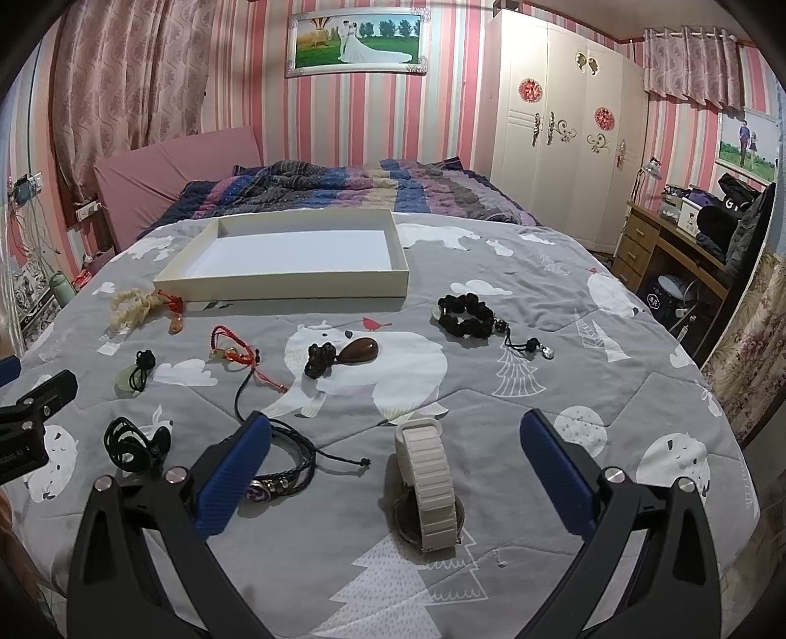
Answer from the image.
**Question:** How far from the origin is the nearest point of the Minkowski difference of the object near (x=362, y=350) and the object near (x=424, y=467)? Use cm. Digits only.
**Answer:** 9.6

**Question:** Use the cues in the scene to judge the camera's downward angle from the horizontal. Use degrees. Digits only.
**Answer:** 37

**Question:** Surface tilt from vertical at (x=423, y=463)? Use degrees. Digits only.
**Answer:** 83

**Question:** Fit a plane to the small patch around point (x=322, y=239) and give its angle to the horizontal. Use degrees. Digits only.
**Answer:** 1

